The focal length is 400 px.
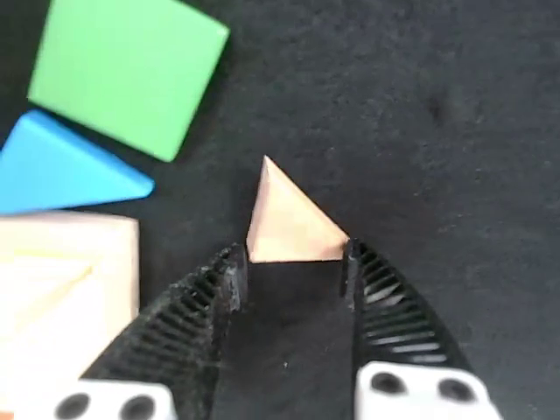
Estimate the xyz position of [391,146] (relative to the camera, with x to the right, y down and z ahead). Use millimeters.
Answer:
(37, -18, 125)

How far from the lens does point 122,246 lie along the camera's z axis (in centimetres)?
12.5

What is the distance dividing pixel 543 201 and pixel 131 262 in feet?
0.464

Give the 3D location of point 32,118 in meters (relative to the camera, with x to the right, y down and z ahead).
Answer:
(-0.063, -0.022, 0.104)

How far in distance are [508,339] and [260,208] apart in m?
0.125

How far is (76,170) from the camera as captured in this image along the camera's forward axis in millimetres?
109

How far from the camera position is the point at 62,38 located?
93 mm

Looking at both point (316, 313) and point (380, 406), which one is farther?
point (316, 313)

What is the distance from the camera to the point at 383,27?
11.0 cm

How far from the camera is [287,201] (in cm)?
11.9

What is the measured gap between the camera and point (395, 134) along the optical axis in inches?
4.85

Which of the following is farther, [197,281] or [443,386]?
[197,281]

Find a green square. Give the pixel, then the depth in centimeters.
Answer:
(127, 75), 9.7 centimeters

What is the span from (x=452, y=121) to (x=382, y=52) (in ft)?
0.102

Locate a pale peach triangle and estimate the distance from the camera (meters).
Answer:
[289,224], 0.122 meters

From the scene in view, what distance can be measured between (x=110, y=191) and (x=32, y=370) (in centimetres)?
8.2

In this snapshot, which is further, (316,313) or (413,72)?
(316,313)

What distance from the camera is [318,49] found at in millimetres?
111

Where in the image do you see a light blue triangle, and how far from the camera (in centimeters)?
(66,167), 10.8 centimeters

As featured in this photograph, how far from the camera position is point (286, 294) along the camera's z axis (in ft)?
0.475
